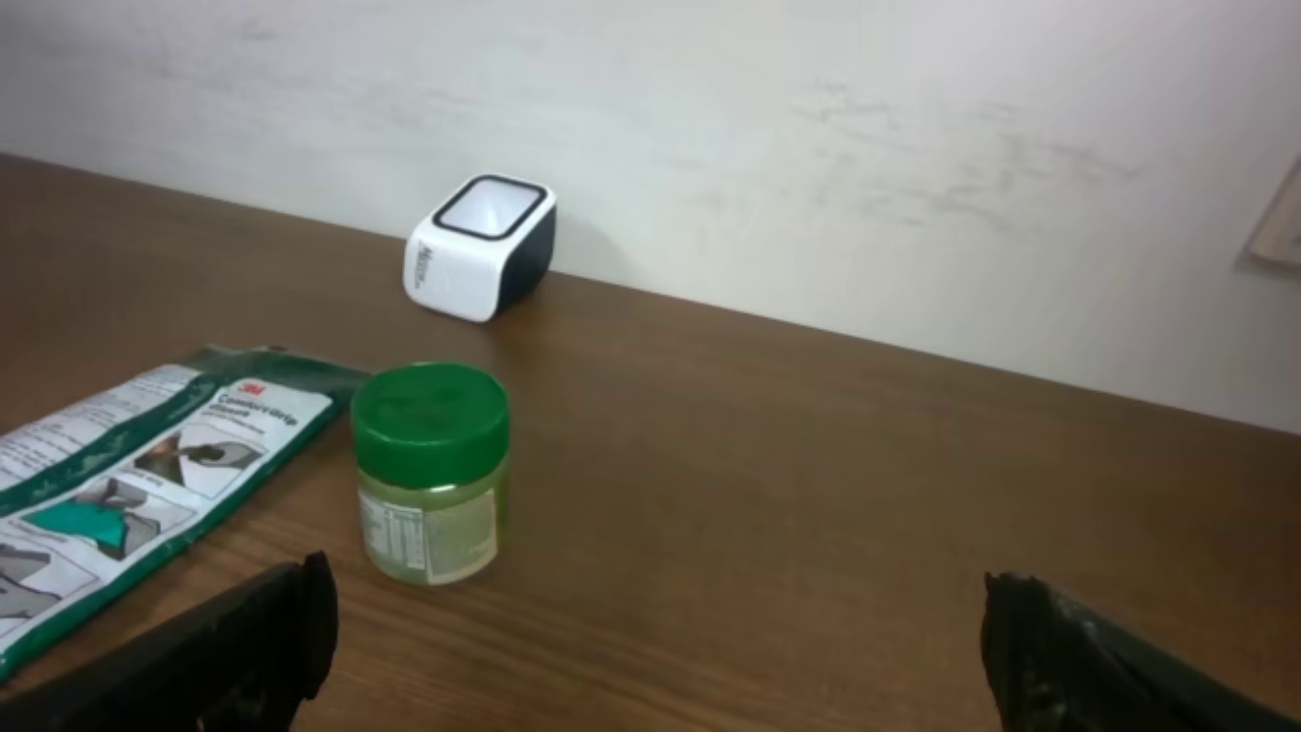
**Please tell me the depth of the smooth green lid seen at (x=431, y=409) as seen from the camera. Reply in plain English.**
Relative to the camera, the smooth green lid seen at (x=431, y=409) sits at a depth of 0.279 m.

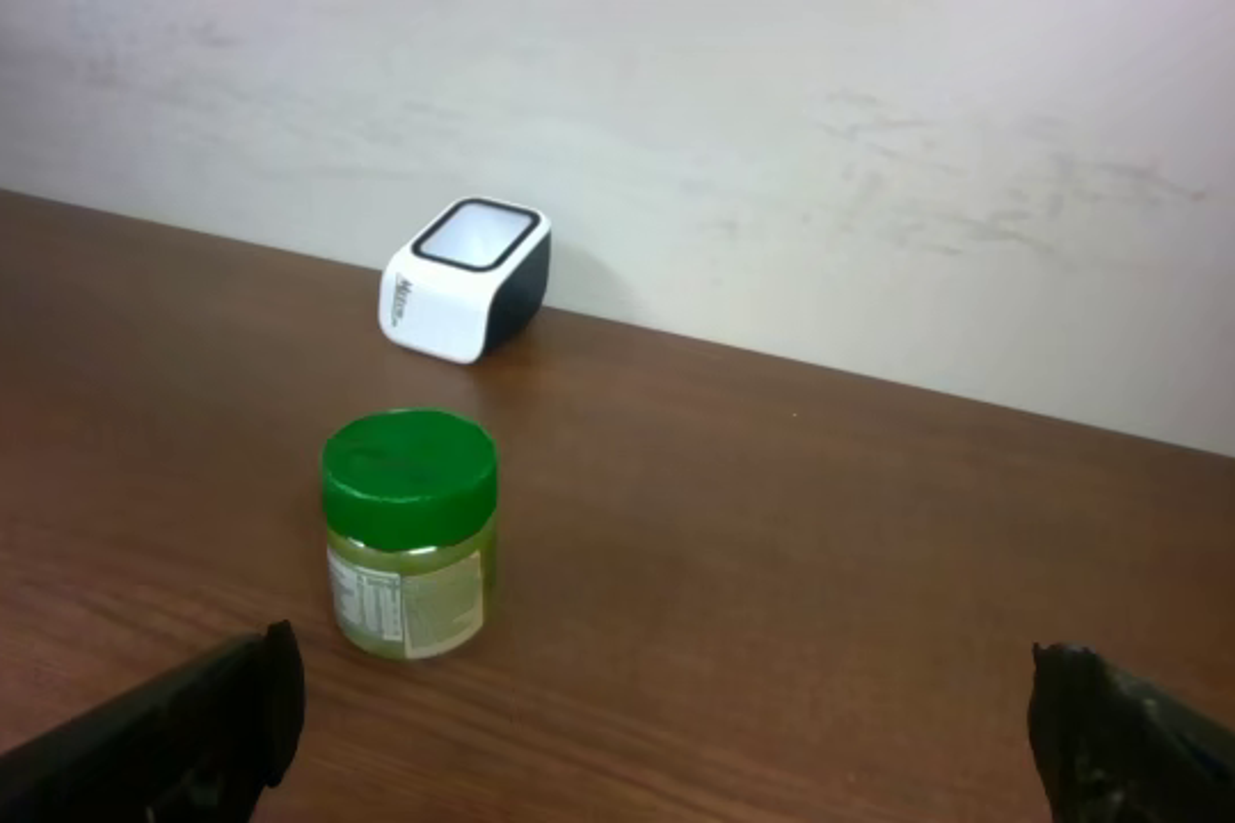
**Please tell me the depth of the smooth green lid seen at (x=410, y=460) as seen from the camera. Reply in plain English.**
Relative to the camera, the smooth green lid seen at (x=410, y=460) sits at a depth of 0.280 m.

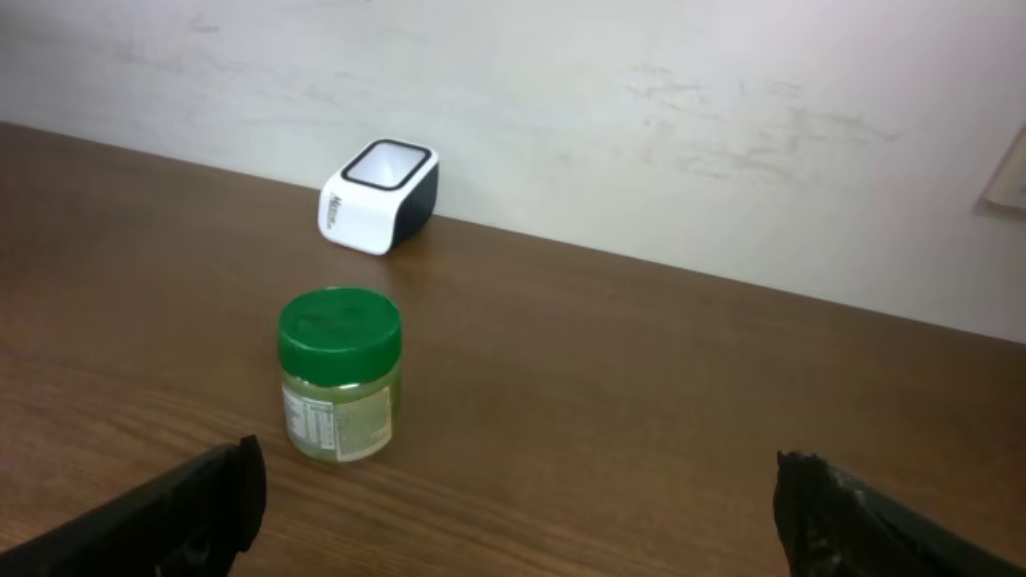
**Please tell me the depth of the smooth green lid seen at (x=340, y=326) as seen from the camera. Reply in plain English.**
Relative to the camera, the smooth green lid seen at (x=340, y=326) sits at a depth of 0.277 m.

